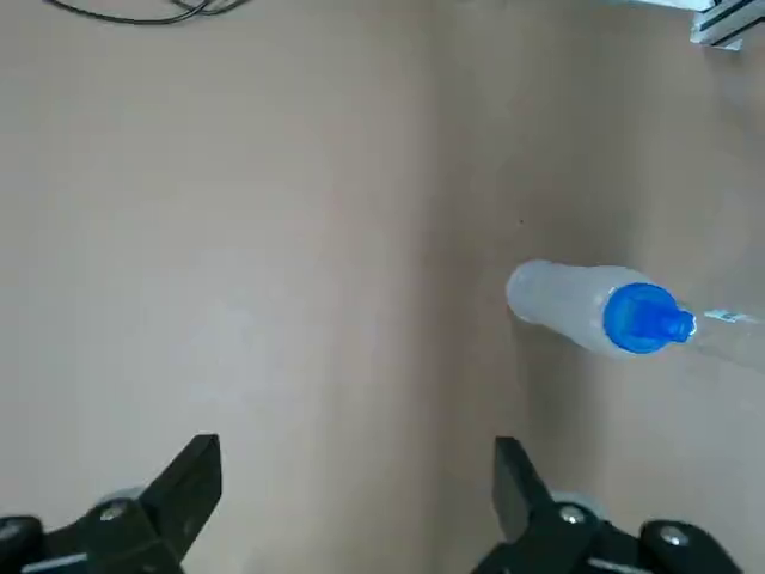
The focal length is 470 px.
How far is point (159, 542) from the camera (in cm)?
8.3
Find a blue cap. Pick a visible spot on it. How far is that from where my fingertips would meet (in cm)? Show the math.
Where the fingertips would meet: at (360, 444), depth ≈ 15.6 cm
Blue cap: at (643, 319), depth ≈ 39.2 cm
Ahead = object depth − fingertip depth = 39.2 − 15.6 = 23.6 cm
Right of the fingertips ≈ 22.8 cm
Down from the fingertips ≈ -2.8 cm
Total distance = √(ahead² + right² + down²) = √(23.6² + 22.8² + (-2.8)²) = 32.9 cm
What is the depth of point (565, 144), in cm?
62.8
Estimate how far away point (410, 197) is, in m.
0.620
